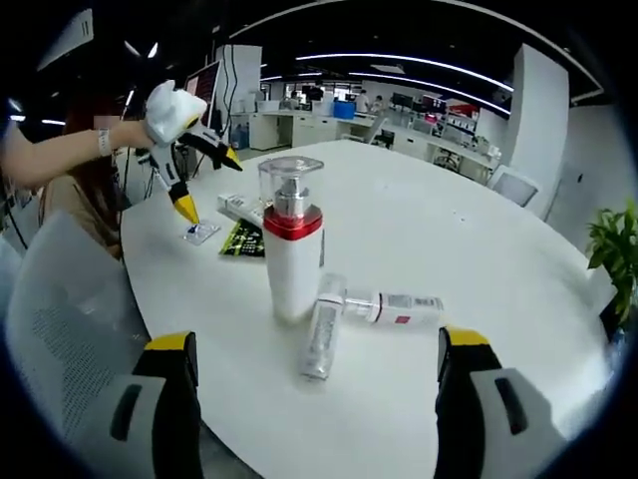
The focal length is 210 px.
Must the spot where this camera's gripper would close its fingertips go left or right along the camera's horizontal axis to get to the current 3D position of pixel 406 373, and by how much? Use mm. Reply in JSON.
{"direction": "right", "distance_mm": 81}

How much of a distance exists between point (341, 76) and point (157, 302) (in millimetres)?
6503

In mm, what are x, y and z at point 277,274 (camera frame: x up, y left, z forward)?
(-30, 33, 174)

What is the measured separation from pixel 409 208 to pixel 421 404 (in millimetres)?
414

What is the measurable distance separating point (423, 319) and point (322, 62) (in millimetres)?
6473

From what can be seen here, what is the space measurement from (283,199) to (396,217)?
0.339m

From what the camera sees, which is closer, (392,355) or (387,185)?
(392,355)

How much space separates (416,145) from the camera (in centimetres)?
194.1

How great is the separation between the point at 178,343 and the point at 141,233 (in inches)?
15.51

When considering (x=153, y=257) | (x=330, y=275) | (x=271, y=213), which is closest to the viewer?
(x=271, y=213)

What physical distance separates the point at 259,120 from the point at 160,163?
3.663 metres

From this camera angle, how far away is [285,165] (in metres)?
0.136

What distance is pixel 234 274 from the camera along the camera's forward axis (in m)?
0.269

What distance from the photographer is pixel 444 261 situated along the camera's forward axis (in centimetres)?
31.4

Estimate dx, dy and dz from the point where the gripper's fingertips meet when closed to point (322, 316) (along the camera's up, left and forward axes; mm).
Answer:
(-21, 6, 69)

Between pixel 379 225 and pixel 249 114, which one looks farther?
pixel 249 114

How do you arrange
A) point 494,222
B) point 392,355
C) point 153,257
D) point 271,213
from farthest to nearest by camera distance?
point 494,222 > point 153,257 > point 392,355 > point 271,213

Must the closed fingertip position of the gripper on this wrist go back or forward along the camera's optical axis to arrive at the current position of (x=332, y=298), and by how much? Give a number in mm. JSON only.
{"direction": "forward", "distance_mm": 87}

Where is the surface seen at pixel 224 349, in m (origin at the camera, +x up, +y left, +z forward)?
(-0.115, 0.096, 0.182)

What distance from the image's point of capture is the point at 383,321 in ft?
0.704

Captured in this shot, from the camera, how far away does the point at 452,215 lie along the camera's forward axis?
1.504 ft

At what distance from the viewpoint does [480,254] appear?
1.093 ft

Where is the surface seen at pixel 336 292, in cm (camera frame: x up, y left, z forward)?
(-5.8, -2.1, 22.1)

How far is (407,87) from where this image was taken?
4.097m

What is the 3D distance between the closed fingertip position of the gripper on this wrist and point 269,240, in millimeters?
78

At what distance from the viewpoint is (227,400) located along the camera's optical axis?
13.8cm

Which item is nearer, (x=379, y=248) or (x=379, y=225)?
(x=379, y=248)
